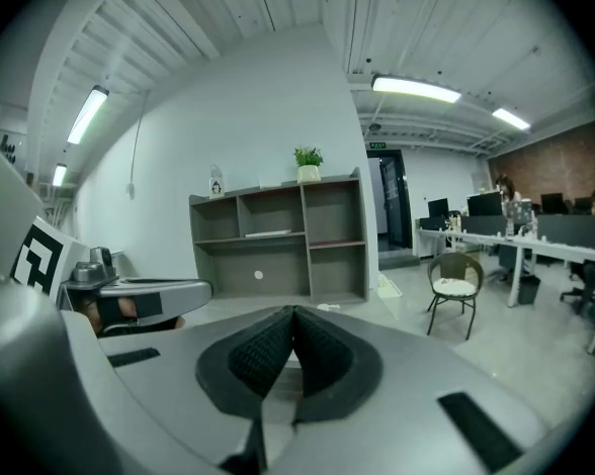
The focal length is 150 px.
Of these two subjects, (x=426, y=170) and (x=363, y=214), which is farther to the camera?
(x=426, y=170)

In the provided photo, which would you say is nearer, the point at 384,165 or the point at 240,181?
the point at 240,181

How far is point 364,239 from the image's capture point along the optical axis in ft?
2.028

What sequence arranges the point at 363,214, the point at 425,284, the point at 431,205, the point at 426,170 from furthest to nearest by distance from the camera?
the point at 426,170 > the point at 431,205 > the point at 425,284 > the point at 363,214

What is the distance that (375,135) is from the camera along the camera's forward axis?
8.519 ft

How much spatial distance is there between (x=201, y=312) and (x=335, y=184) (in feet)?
2.848

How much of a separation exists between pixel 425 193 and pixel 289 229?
145.84 inches

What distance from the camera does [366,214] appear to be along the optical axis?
2.363 ft

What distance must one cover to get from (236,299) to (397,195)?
3.752m

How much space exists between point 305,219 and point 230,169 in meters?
0.551

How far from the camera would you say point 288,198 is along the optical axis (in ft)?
2.497

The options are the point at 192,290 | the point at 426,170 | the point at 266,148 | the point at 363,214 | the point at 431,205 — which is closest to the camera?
the point at 192,290

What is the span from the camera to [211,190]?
0.720 metres

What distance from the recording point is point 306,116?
2.328 feet

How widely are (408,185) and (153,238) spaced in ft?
13.939

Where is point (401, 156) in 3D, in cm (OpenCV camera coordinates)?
(234.4, -181.4, 282.9)

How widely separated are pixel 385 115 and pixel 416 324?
2.824 meters

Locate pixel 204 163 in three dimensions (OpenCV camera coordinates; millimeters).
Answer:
(-582, -470, 814)

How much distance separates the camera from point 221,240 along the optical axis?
2.306 feet

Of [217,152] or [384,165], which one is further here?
[384,165]

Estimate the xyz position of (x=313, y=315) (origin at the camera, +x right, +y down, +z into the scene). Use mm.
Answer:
(11, 53, 96)

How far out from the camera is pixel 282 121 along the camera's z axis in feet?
2.388

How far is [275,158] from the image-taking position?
0.754 meters
